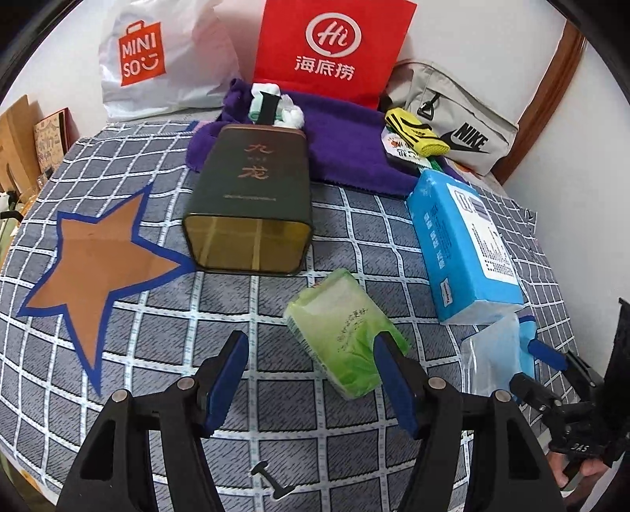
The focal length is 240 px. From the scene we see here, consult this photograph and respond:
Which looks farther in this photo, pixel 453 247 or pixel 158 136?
pixel 158 136

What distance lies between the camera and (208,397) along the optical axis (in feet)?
0.222

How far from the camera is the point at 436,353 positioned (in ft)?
0.579

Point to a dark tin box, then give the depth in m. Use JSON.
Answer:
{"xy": [252, 201], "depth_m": 0.132}

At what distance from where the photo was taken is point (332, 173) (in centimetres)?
23.6

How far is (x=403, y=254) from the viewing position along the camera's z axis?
223mm

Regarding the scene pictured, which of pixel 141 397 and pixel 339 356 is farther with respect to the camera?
pixel 339 356

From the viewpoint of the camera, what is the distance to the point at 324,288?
0.156 metres

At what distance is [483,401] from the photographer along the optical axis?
0.063m

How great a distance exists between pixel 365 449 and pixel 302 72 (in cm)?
47.9

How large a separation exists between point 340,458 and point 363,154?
0.342m

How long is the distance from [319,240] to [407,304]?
0.308 ft

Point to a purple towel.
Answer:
(339,150)

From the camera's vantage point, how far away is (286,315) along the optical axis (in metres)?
0.156

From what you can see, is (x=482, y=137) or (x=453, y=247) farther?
(x=482, y=137)

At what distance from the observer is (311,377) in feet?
0.486

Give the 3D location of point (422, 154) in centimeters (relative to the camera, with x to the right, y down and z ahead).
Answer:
(14.5, -15.6, 26.4)

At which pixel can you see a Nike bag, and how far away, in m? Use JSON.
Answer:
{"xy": [457, 118], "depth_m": 0.332}

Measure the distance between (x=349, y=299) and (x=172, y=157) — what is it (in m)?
0.252

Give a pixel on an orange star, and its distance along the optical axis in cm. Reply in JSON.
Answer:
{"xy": [102, 256], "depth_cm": 14.9}

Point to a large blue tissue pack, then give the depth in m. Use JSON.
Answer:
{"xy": [461, 244], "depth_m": 0.172}

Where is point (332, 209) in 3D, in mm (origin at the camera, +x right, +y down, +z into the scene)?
(21, -63, 232)

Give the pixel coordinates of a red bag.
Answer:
[335, 43]
